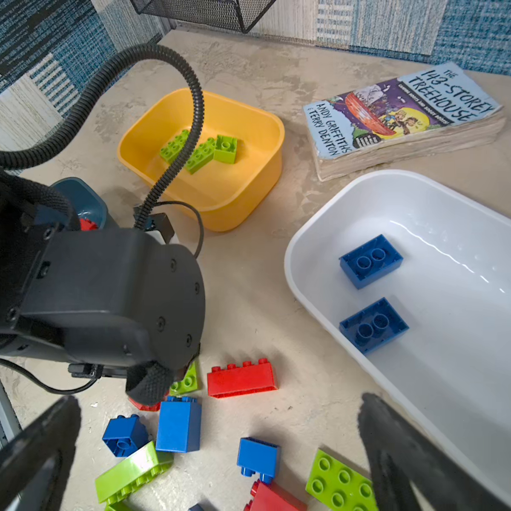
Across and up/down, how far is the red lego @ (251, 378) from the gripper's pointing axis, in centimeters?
right 2.9 cm and down 13.6 cm
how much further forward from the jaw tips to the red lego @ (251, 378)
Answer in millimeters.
~135 mm
